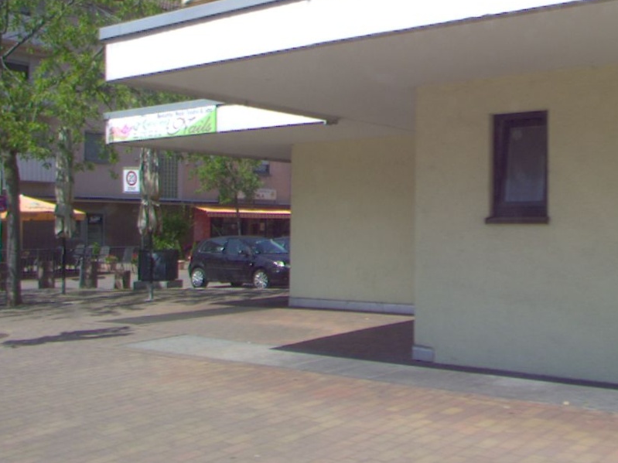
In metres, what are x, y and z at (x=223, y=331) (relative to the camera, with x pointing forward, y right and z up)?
(10.12, -1.03, -1.22)

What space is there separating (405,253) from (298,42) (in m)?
6.17

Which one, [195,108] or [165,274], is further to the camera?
[165,274]

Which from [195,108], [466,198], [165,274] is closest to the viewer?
[466,198]

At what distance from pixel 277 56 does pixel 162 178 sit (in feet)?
30.7

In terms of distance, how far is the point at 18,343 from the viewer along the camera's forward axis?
9.58 m

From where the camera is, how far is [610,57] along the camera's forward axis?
599 cm

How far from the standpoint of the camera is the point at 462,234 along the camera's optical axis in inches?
287

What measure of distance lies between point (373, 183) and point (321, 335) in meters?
3.36

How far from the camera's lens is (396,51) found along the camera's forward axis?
6028 millimetres

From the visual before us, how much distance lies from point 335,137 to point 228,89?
419cm

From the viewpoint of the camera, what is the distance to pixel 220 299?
48.3 ft

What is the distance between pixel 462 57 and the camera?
243 inches

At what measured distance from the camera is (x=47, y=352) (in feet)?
29.3

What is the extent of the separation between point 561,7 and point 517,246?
9.46 feet

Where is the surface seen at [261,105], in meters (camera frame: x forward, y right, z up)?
(8.86, -0.51, 1.39)

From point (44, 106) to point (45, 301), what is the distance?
3.50 metres

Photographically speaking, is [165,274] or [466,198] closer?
[466,198]

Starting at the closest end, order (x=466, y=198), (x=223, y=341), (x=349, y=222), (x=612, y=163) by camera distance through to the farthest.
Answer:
(x=612, y=163)
(x=466, y=198)
(x=223, y=341)
(x=349, y=222)

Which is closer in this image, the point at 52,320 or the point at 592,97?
the point at 592,97

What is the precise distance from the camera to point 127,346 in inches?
354

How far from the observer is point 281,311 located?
12144 millimetres

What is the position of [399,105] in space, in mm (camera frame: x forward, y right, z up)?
(8691, 1050, 1403)
